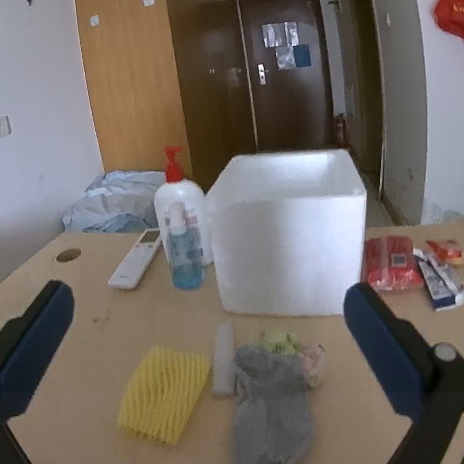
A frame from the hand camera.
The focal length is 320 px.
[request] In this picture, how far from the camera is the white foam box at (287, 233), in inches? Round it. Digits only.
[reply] 13
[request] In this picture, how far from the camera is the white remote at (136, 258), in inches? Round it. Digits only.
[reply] 21
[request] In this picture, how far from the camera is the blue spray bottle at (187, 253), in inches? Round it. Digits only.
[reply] 18
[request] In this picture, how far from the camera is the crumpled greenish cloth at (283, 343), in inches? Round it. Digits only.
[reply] 12
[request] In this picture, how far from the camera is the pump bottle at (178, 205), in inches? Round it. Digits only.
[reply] 18
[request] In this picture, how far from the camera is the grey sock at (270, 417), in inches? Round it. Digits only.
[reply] 9
